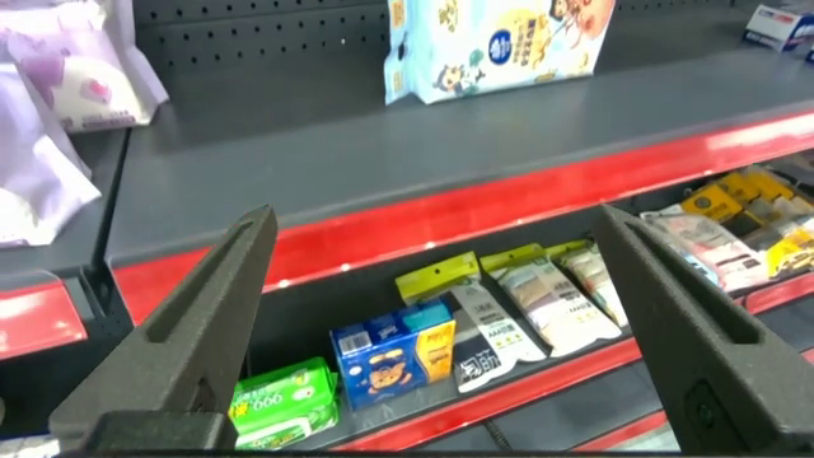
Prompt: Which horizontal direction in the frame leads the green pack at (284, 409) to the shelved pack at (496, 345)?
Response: Right

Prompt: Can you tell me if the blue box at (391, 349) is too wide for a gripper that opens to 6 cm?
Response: Yes

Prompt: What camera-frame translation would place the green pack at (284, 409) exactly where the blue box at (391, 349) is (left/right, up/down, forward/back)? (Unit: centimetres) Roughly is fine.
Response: 13 cm right, 7 cm up and 2 cm forward

